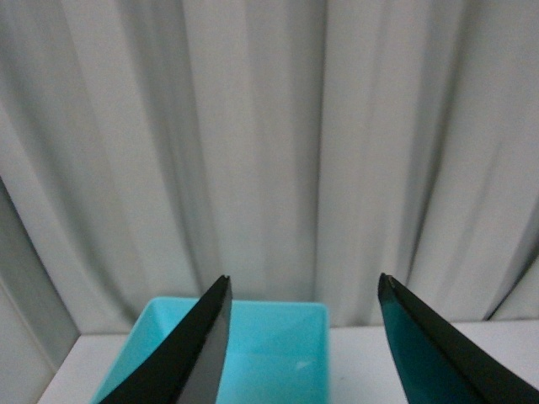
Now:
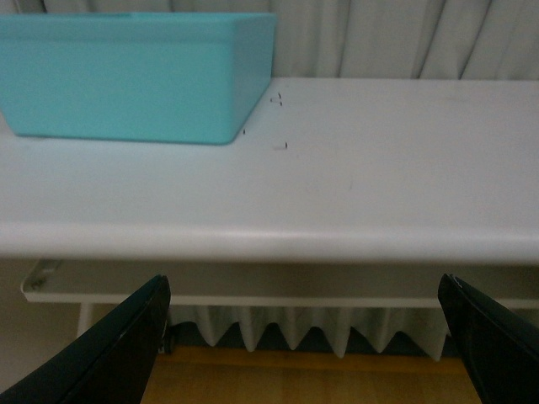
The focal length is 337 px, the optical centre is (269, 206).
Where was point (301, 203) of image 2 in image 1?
out of view
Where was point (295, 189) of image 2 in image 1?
out of view
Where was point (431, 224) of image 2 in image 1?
out of view
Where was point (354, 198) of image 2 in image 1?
out of view
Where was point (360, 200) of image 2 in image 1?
out of view
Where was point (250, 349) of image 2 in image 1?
out of view
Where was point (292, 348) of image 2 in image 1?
out of view
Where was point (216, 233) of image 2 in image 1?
out of view
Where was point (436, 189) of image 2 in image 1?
out of view
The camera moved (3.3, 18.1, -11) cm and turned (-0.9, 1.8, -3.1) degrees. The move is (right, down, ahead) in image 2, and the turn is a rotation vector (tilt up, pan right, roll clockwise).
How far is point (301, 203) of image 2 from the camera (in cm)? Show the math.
In image 1: out of view, so can't triangulate
Estimated depth ≈ 25.9 cm
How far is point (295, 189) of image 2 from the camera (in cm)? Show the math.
In image 1: out of view, so can't triangulate
Estimated depth ≈ 27.5 cm
